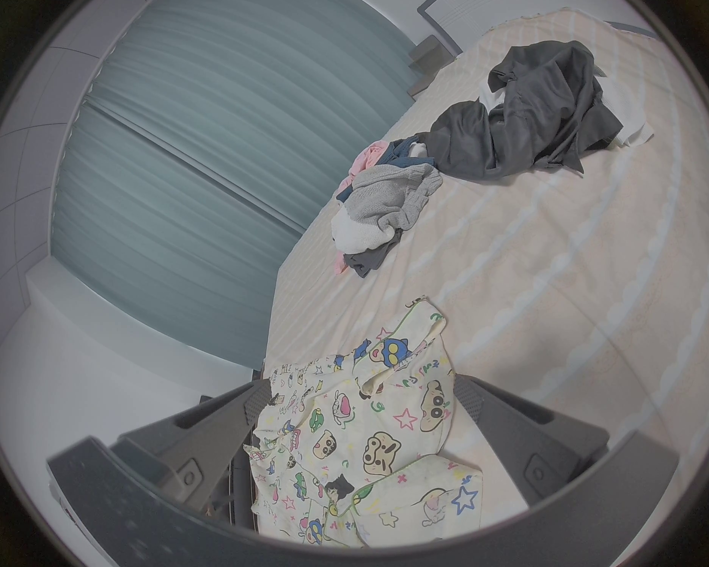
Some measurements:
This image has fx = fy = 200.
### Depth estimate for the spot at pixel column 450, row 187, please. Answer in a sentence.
The picture puts the spot at pixel column 450, row 187 at a depth of 0.322 metres.

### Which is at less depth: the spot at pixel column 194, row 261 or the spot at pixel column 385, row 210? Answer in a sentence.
Of the spot at pixel column 194, row 261 and the spot at pixel column 385, row 210, the one in front from the camera's view is the spot at pixel column 385, row 210.

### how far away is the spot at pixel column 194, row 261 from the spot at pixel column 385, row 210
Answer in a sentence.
The estimated distance from the spot at pixel column 194, row 261 to the spot at pixel column 385, row 210 is 1.620 metres.

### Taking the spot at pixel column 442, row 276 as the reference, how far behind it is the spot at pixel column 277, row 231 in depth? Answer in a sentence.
The offset in depth of the spot at pixel column 277, row 231 relative to the spot at pixel column 442, row 276 is 1.120 metres.

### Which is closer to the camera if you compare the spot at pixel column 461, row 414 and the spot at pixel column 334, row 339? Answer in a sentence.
Depth-wise, of the spot at pixel column 461, row 414 and the spot at pixel column 334, row 339, the nearer is the spot at pixel column 461, row 414.

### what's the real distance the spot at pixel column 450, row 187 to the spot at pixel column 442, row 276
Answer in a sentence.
The spot at pixel column 450, row 187 and the spot at pixel column 442, row 276 are 0.192 metres apart.

